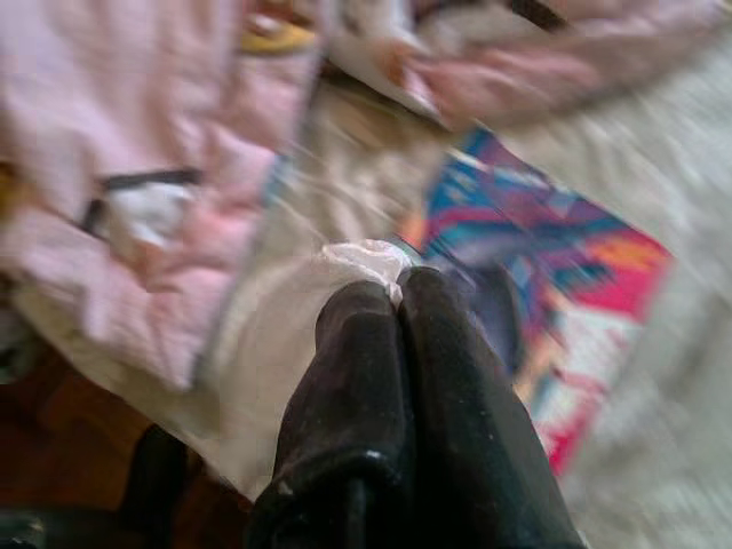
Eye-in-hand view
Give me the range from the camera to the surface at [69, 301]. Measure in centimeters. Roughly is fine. ~25 cm
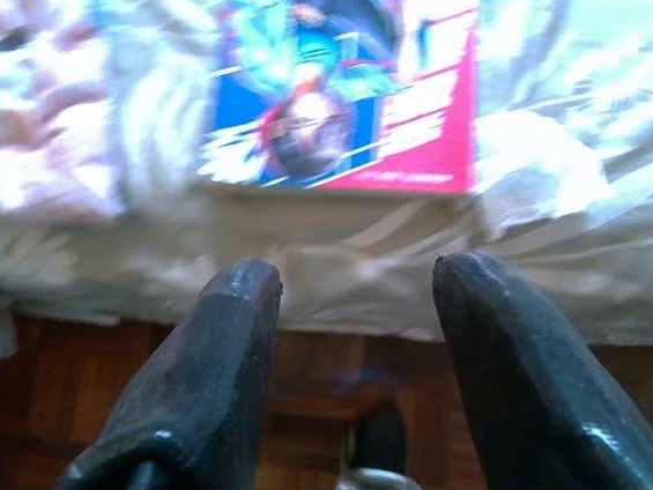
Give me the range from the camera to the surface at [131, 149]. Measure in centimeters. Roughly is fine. ~27 cm
